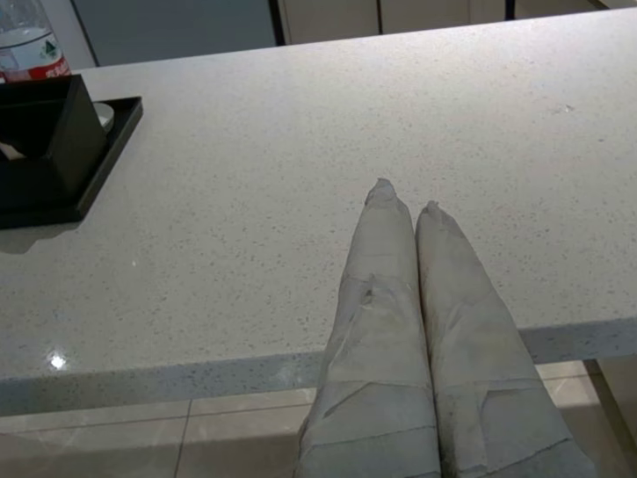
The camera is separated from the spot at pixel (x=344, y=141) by 59.7 cm.
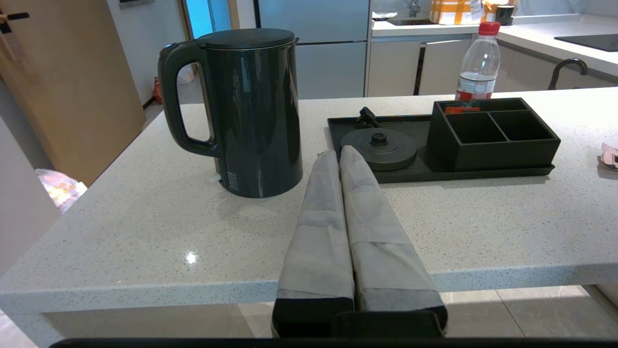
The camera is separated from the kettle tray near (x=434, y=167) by 54.7 cm.
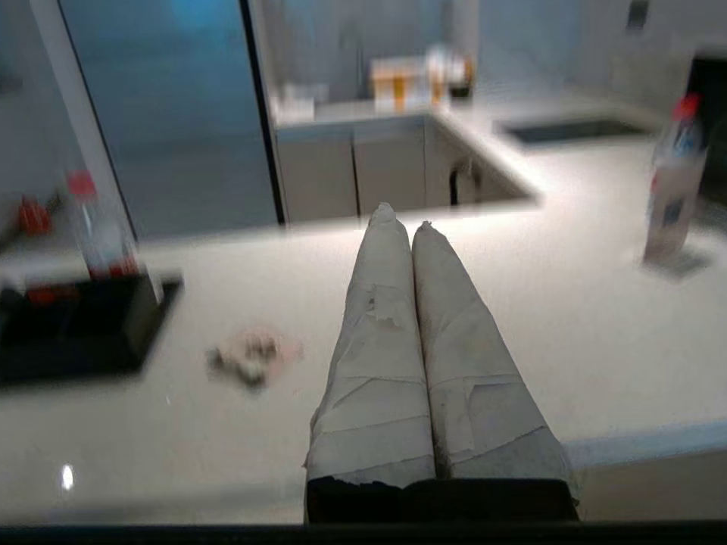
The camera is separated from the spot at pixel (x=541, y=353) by 60.4 cm.
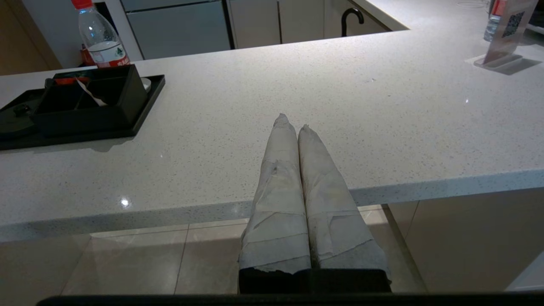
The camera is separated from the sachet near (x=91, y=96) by 51.0 cm.
